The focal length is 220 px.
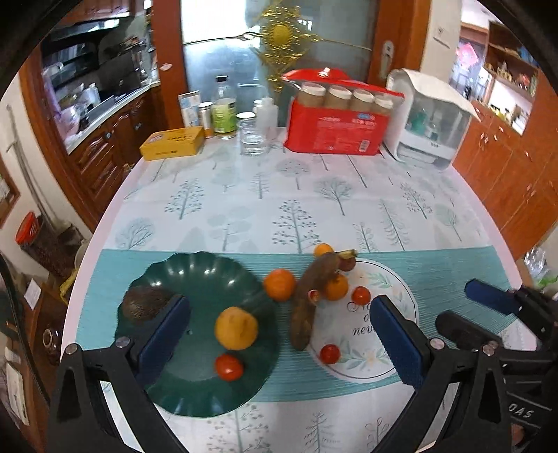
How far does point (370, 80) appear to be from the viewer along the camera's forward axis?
53.2 centimetres

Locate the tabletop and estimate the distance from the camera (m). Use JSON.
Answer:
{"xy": [314, 195], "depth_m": 0.446}

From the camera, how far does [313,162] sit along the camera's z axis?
52.7 cm

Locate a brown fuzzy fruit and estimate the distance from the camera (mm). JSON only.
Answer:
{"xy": [146, 302], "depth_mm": 233}

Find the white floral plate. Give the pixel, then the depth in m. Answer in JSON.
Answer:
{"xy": [366, 362], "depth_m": 0.246}

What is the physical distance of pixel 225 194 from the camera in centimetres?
43.6

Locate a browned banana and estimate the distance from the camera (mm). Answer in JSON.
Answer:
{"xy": [303, 316], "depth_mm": 259}

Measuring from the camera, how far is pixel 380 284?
1.058 feet

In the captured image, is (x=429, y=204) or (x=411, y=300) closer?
(x=411, y=300)

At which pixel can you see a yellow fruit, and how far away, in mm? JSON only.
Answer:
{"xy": [236, 328], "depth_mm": 225}

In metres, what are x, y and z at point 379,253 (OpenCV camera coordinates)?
(0.185, 0.032, 0.360)

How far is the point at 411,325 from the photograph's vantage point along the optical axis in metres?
0.076

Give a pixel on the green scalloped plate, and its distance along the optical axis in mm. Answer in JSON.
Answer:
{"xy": [209, 279], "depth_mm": 307}

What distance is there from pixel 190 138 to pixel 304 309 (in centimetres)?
51.7

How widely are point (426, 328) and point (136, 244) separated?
21.56 inches

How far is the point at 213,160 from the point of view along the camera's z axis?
1.701ft

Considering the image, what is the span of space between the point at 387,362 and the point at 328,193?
0.352 meters

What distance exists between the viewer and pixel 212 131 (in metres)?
0.589

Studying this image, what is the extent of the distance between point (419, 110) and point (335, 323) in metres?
0.594

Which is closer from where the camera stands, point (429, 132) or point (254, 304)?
point (254, 304)

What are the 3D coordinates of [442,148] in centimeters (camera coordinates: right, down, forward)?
(50.7, -27.1, 47.4)

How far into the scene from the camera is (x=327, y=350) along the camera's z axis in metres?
0.243

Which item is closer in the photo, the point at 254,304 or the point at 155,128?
the point at 254,304
